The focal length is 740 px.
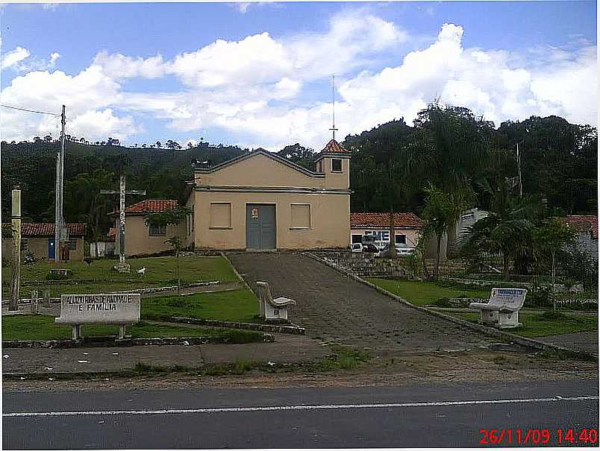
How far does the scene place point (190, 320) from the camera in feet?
43.1

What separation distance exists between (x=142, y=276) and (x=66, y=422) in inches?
608

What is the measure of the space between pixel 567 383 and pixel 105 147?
3313 centimetres

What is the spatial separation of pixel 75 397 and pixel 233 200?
79.5 ft

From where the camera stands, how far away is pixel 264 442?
582 centimetres

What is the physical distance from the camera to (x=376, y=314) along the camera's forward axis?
48.8ft

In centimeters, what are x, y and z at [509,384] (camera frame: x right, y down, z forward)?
(241, 183, 846)

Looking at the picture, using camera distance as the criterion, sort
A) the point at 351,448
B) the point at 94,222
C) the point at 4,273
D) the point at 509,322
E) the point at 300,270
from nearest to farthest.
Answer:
the point at 351,448
the point at 509,322
the point at 4,273
the point at 300,270
the point at 94,222

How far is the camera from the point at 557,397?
761 centimetres

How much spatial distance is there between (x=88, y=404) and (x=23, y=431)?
1083 millimetres

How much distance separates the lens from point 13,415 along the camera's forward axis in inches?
267

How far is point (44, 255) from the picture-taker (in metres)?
38.9

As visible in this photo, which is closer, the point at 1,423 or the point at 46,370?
the point at 1,423

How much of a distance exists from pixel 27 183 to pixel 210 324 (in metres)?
12.6

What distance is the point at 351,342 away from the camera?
38.7ft

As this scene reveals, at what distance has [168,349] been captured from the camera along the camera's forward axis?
34.7 feet

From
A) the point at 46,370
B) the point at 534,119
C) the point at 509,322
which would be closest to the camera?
the point at 46,370

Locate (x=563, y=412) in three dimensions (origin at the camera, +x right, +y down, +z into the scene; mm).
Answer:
(2461, 1748, 6863)

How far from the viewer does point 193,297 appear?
1653 cm

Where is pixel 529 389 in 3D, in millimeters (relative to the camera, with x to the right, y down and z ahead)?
(2527, 1808, 8102)

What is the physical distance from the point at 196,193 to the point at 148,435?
2555 cm

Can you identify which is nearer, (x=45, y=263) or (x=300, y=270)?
(x=300, y=270)

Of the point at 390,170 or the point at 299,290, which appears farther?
the point at 390,170
